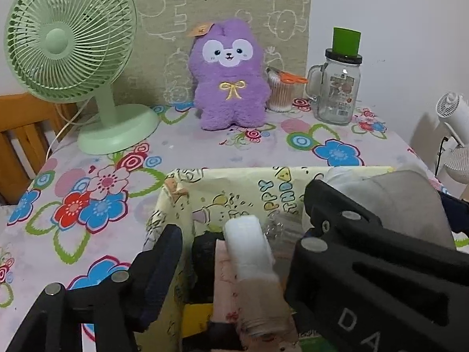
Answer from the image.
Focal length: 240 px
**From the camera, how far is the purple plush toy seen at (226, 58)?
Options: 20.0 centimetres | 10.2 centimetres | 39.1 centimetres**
39.1 centimetres

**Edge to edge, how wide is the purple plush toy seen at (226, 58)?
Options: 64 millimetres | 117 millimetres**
117 millimetres

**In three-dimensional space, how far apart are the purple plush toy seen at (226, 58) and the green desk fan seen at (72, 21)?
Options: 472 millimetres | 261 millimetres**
261 millimetres

